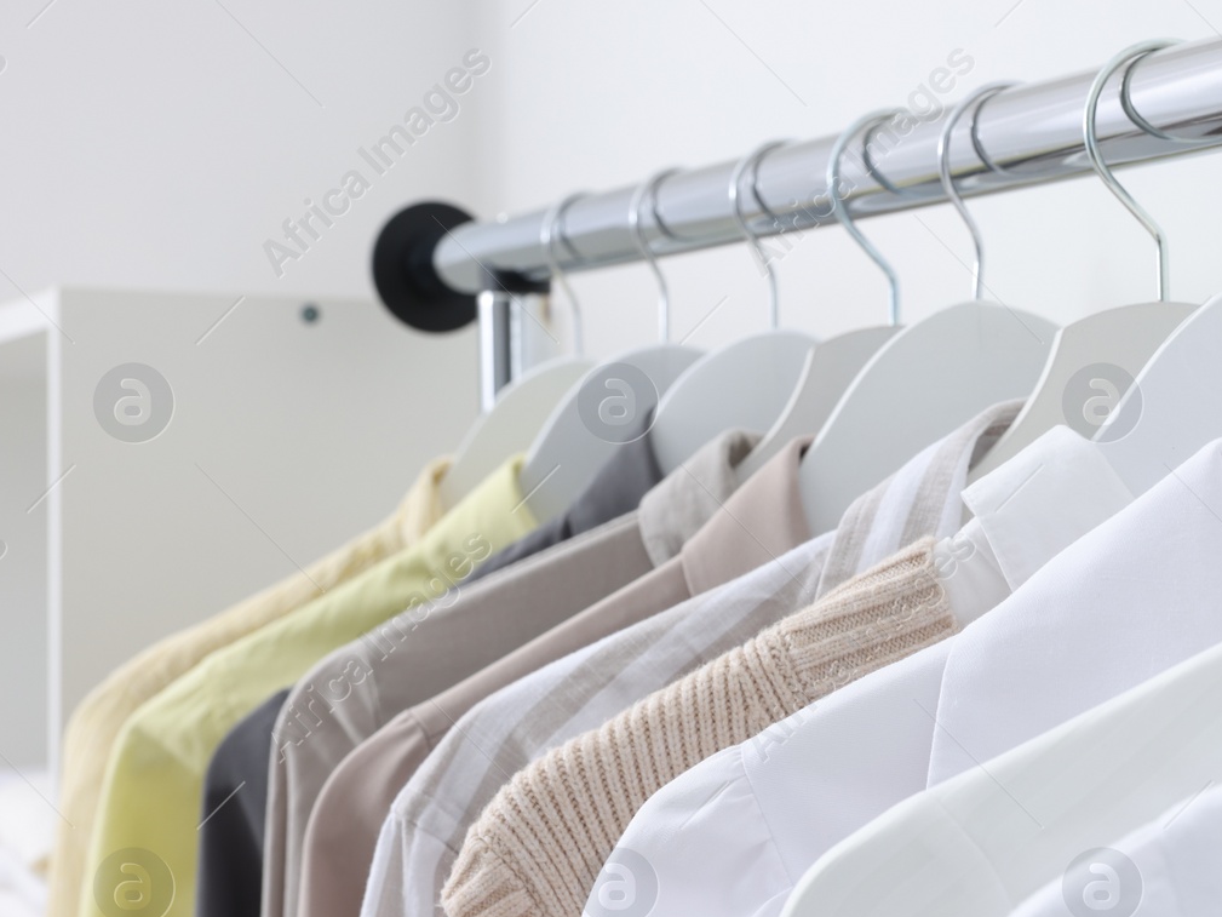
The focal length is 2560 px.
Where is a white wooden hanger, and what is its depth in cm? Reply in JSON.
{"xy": [1102, 332], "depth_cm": 83.9}
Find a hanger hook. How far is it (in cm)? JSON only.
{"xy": [1103, 167], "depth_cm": 85.3}
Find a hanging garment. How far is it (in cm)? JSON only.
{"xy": [110, 723], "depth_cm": 103.3}
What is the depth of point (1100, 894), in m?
0.557
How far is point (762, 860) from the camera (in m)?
0.682
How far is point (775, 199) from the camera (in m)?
1.006
